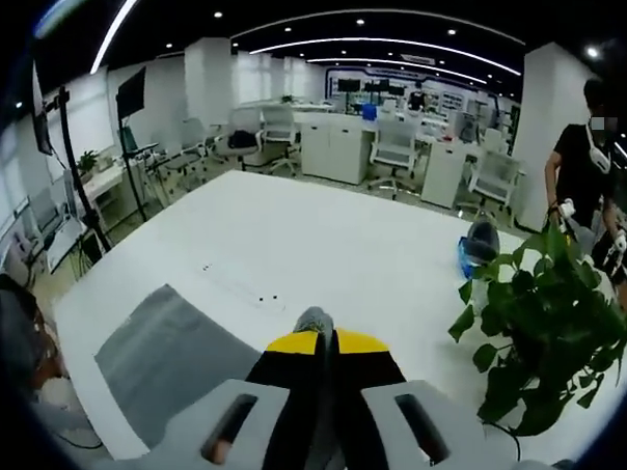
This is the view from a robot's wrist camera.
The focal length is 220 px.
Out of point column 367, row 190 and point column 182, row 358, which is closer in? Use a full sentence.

In the depth comparison of point column 367, row 190 and point column 182, row 358, the closer one is point column 182, row 358.

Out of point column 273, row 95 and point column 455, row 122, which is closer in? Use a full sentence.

In the depth comparison of point column 273, row 95 and point column 455, row 122, the closer one is point column 455, row 122.

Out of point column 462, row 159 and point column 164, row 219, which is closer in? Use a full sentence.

In the depth comparison of point column 462, row 159 and point column 164, row 219, the closer one is point column 164, row 219.

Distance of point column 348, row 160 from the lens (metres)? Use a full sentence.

From the viewpoint of this photo, point column 348, row 160 is 2.58 m away.

